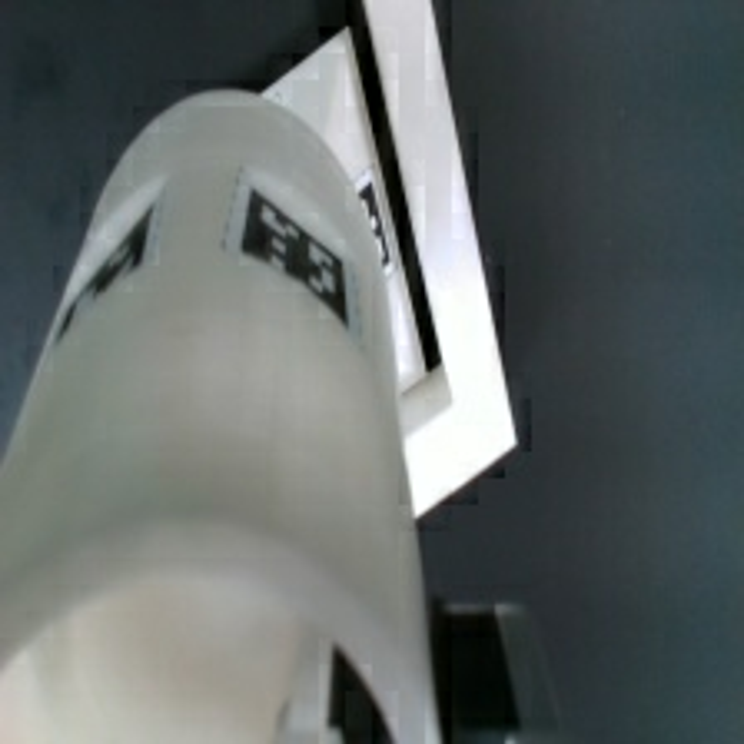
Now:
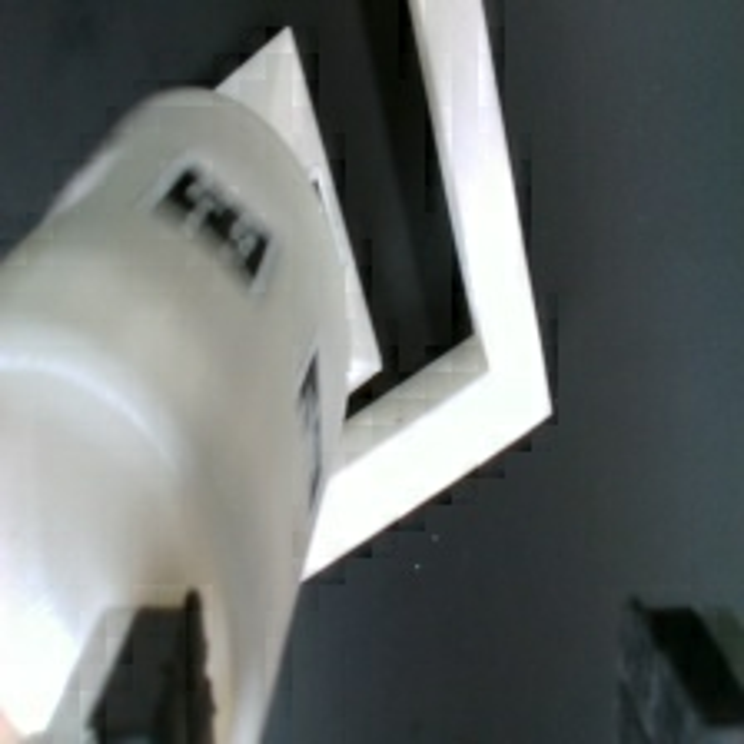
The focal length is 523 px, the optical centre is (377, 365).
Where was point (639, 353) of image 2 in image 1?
[609, 376]
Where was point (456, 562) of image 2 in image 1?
[430, 590]
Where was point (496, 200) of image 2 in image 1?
[457, 234]
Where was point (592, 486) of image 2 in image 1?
[565, 510]
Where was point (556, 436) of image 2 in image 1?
[528, 462]
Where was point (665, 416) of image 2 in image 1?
[637, 438]
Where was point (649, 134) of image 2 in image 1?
[615, 158]
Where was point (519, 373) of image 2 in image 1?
[485, 404]
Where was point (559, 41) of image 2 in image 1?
[523, 69]
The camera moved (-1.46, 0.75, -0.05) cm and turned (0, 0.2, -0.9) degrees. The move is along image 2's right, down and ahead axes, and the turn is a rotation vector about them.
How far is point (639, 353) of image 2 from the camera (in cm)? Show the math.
Same point in image 1: (609, 376)
Lens distortion: small
Without the rotation = (609, 376) rotated by (0, -0.2, 0.9) degrees = (607, 380)
Parallax in x = 607 - 639 = -32 px
Pixels from centre = 607 - 377 = 230 px
Depth = (focal length * move right - pixels from centre * move ahead) / parallax = (523 * (-1.46) - 230 * (-0.05)) / (-32) = (-763.58 - (-11.5)) / (-32) = -752.08 / (-32) = 23.5 cm
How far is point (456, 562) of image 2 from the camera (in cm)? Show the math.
Same point in image 1: (430, 590)
Lens distortion: small, but non-square pixels can throw off triangulation
Depth by eye ~ 25.3 cm
